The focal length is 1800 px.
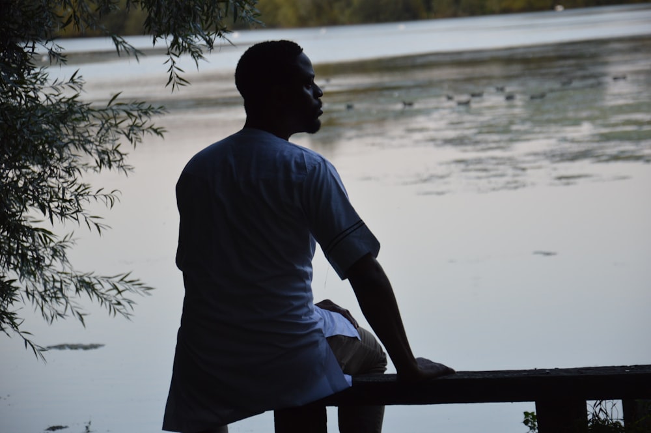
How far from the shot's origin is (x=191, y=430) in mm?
3843

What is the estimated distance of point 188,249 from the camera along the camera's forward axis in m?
3.88

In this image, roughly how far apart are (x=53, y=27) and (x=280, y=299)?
3896 millimetres

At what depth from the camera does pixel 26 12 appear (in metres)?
6.82

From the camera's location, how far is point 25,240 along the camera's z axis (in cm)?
746

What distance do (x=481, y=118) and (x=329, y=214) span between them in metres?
22.4

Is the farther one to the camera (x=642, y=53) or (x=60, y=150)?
(x=642, y=53)

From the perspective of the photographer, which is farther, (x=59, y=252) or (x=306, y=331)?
(x=59, y=252)

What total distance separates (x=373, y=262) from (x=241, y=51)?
76.5m

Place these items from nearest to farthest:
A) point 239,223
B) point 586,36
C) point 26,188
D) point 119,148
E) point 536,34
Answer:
1. point 239,223
2. point 26,188
3. point 119,148
4. point 586,36
5. point 536,34

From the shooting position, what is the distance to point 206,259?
3807 mm

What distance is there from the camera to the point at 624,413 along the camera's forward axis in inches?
181

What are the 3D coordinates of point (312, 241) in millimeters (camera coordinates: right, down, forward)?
(-28, 54, 3843)

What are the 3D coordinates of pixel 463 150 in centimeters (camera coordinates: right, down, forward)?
(160, -77, 2078)

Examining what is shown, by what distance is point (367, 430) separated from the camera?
4.15 meters

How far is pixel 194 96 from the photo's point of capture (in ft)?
131

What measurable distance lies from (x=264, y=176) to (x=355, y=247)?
0.80 feet

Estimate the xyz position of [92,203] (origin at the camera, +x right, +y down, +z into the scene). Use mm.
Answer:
(-2393, -134, 18460)

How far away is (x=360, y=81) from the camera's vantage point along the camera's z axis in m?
42.0

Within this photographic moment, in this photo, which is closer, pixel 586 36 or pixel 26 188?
pixel 26 188

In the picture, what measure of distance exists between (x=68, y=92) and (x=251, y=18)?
3517 cm

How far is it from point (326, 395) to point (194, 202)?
50 cm

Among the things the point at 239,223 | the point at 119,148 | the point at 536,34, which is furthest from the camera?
the point at 536,34
